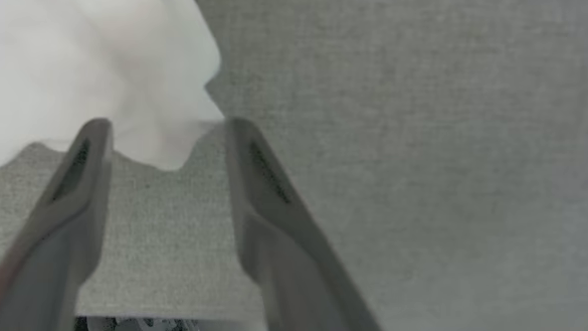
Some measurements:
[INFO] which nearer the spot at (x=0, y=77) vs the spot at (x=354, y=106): the spot at (x=0, y=77)
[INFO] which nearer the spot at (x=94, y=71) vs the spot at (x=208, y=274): the spot at (x=94, y=71)
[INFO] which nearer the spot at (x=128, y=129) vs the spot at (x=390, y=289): the spot at (x=128, y=129)
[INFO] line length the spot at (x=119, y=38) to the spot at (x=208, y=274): 0.088 metres
